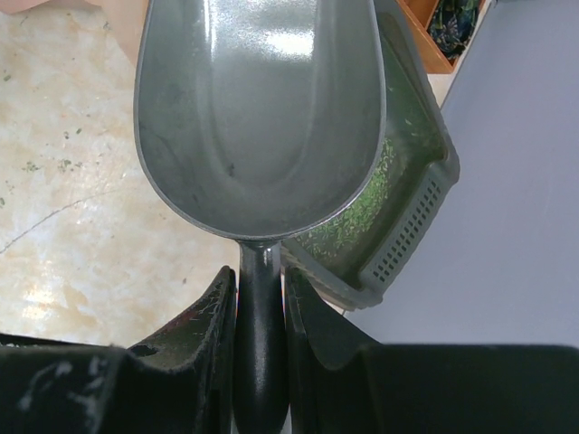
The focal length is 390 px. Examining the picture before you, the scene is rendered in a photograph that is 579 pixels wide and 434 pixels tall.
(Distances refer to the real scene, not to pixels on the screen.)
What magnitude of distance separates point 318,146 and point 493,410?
128 mm

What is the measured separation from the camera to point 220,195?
147mm

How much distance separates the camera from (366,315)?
672 mm

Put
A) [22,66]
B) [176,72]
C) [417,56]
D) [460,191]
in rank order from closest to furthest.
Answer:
1. [176,72]
2. [22,66]
3. [417,56]
4. [460,191]

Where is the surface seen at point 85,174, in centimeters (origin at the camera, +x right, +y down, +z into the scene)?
(-17.2, -3.5, 32.3)

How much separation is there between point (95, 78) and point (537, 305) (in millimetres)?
571

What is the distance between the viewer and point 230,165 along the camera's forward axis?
0.154 meters

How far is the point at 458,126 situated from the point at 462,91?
0.222 ft

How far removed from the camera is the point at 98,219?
1.115 feet

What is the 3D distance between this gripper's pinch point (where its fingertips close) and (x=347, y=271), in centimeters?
38.8

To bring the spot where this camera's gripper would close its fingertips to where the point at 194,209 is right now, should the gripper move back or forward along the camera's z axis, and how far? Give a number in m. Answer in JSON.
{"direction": "back", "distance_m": 0.020}

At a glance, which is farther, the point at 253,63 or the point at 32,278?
the point at 32,278

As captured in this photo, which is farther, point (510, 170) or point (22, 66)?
point (510, 170)

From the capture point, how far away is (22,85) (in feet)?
0.916

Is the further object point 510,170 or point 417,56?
point 510,170

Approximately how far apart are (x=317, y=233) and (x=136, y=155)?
25.7 cm

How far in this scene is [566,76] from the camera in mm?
586

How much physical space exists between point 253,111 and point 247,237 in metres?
0.057

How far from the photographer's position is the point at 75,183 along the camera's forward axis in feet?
1.051

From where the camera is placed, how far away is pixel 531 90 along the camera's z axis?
0.614 metres

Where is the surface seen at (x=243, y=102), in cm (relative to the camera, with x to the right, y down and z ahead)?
(-1.8, -4.5, 15.2)

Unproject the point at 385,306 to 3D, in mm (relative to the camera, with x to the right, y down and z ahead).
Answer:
(159, 150, 655)

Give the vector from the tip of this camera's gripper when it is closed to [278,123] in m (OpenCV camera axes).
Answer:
(0.005, -0.058, 0.005)

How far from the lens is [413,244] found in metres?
0.525

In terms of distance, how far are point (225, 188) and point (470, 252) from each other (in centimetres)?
53.8

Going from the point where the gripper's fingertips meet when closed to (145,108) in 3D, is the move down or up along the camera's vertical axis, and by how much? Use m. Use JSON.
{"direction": "up", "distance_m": 0.057}

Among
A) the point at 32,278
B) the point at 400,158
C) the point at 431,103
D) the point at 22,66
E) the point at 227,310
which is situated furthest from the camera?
the point at 400,158
